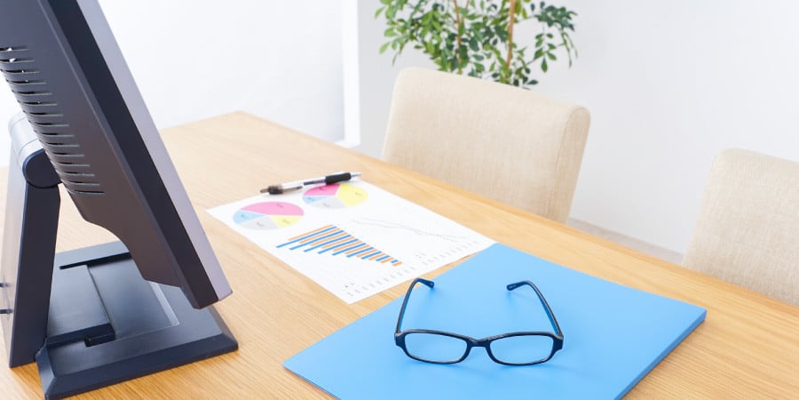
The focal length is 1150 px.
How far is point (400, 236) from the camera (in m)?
1.368
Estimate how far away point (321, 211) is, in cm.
144.0
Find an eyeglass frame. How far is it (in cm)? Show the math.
Pixel: (479, 341)
Edge pixels: (398, 327), (561, 332)
Size in the image = √((561 - 398)² + (332 - 327)²) = 163 px
True size ≈ 15.4 cm
Depth = focal length × true size / size in the image = 1150 × 15.4 / 163 = 108.7 cm
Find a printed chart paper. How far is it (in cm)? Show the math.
Pixel: (352, 236)
Edge pixels: (210, 212), (490, 244)
Size in the image = √((490 - 210)² + (244 - 212)²) = 282 px
True size ≈ 33.4 cm
Depth = focal length × true size / size in the image = 1150 × 33.4 / 282 = 136.2 cm
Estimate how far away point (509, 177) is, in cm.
162.9
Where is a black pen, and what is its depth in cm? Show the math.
Pixel: (309, 182)
Edge pixels: (261, 191), (359, 173)
Size in the image = √((359 - 261)² + (191 - 173)²) = 100 px
True size ≈ 13.0 cm
Depth = focal length × true size / size in the image = 1150 × 13.0 / 100 = 149.5 cm
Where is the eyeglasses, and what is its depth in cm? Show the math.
Pixel: (492, 344)
Edge pixels: (394, 337), (561, 340)
Size in the image = √((561 - 394)² + (340 - 337)²) = 167 px
True size ≈ 16.1 cm
Depth = focal length × true size / size in the image = 1150 × 16.1 / 167 = 110.9 cm
